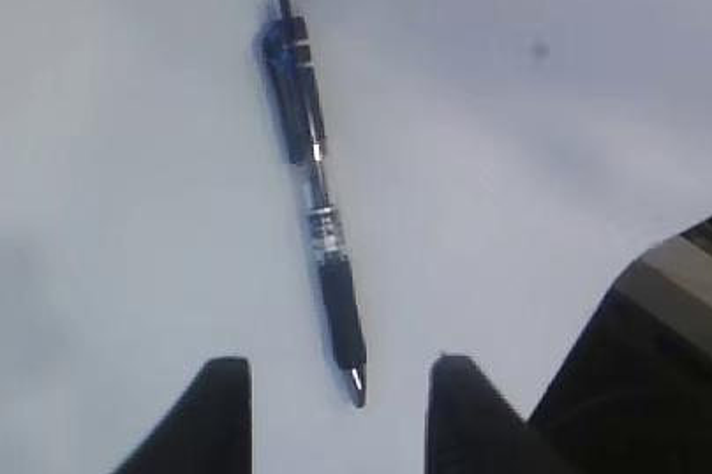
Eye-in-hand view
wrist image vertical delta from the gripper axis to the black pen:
0.4 inches up
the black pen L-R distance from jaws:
0.7 inches left
